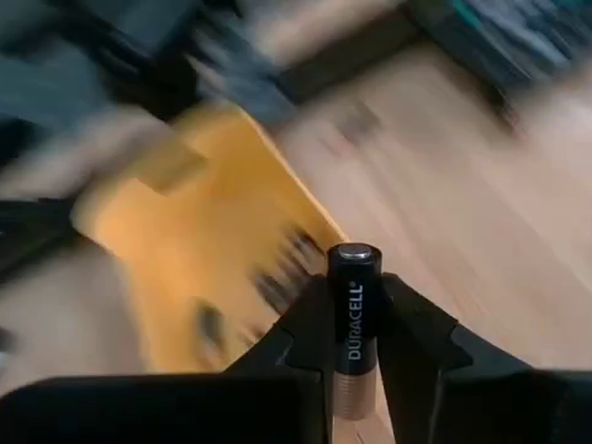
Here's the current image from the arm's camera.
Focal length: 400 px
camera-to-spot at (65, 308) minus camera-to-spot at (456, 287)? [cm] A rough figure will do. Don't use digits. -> Twelve centimetres.
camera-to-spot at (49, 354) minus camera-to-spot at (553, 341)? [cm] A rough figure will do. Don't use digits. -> Fourteen centimetres.
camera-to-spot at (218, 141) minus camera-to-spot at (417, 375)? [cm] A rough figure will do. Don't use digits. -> Twenty-five centimetres.
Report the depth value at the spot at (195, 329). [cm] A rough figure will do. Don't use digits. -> Twenty-eight centimetres.
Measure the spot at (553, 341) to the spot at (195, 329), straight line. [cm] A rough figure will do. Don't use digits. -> Twenty-two centimetres.
